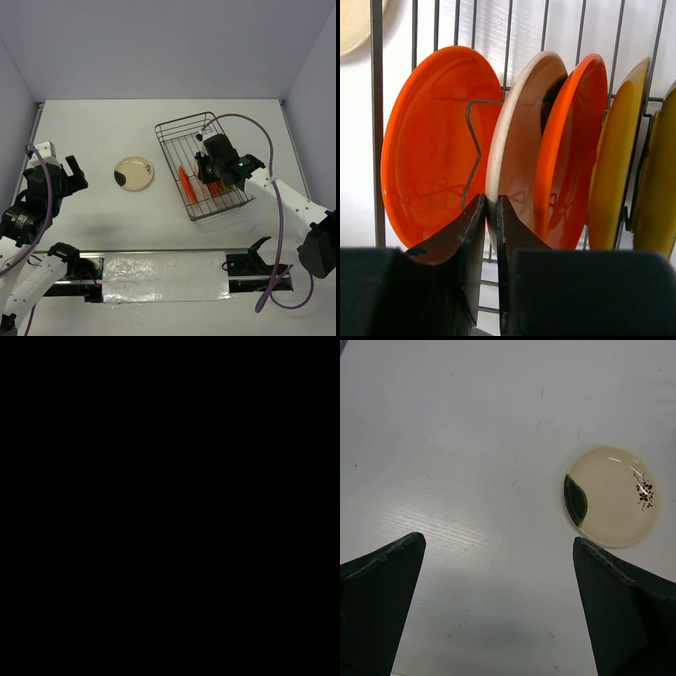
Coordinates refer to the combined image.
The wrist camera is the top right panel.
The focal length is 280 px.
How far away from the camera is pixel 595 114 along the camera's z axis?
225 millimetres

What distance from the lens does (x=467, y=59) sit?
181 mm

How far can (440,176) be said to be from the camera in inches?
7.42

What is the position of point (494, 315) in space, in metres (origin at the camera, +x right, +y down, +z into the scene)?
(-0.016, 0.171, 0.318)

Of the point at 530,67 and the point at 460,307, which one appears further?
the point at 530,67

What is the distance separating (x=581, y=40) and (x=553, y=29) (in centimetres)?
2.8

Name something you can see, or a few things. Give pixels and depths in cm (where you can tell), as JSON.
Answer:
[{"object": "cream plate", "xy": [513, 126]}, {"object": "orange plate", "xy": [429, 140], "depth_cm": 17.3}]

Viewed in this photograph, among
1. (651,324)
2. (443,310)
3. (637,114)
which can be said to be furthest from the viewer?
(637,114)

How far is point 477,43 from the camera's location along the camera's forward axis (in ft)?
0.849

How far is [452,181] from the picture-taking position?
7.84 inches

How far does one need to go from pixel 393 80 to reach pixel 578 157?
0.197 m

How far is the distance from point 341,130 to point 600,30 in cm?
28.0

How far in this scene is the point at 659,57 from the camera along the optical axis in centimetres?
24.4

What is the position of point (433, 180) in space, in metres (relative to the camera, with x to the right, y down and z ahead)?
(-0.050, 0.008, 0.182)

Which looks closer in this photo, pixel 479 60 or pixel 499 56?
pixel 479 60

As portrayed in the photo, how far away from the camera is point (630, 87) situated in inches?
6.04

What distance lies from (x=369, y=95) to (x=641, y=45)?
0.879ft

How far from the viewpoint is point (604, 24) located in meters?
0.243
